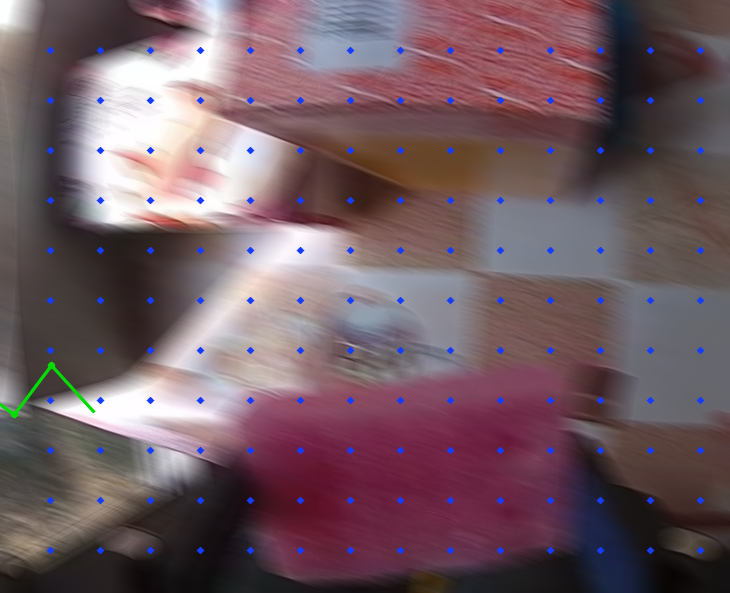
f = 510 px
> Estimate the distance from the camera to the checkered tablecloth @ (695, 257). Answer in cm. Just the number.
19.1
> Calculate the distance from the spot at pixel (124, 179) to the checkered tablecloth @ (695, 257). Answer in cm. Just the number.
26.4
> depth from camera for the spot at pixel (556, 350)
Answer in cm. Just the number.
21.4
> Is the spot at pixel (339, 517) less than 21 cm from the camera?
Yes
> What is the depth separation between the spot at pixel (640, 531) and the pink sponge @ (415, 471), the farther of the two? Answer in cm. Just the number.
2.4
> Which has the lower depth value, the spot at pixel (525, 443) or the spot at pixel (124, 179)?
spot at pixel (525, 443)
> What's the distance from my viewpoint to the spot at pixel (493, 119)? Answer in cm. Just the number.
8.5
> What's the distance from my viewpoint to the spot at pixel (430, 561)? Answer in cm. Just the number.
9.6
